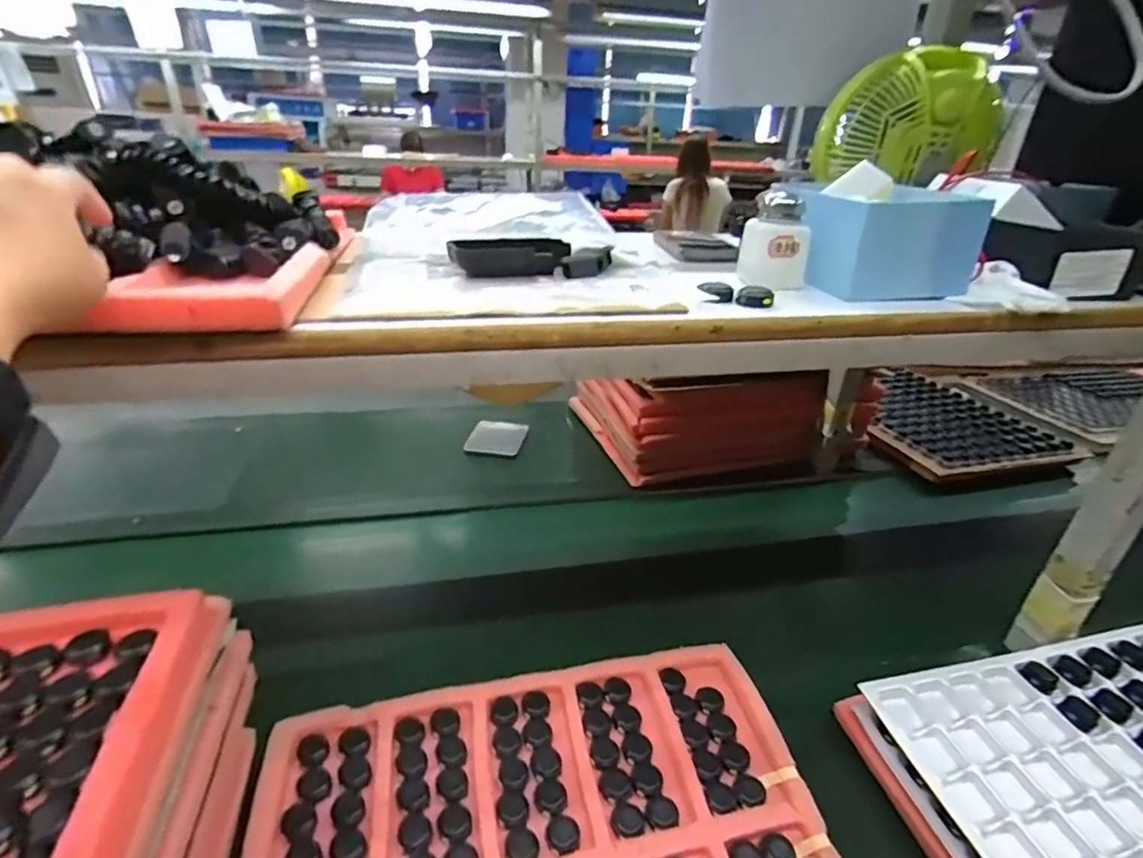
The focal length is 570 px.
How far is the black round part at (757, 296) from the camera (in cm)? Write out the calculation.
Opposite edges: (735, 295), (774, 299)
Actual size ≈ 3.3 cm
Size in the image = √((774 − 735)² + (299 − 295)²) = 39 px
Depth = focal length × actual size / size in the image = 570 × 3.3 / 39 = 48.2 cm
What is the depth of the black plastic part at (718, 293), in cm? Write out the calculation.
Opposite edges: (702, 282), (731, 302)
Actual size ≈ 3.0 cm
Size in the image = √((731 − 702)² + (302 − 282)²) = 35 px
Depth = focal length × actual size / size in the image = 570 × 3.0 / 35 = 48.9 cm
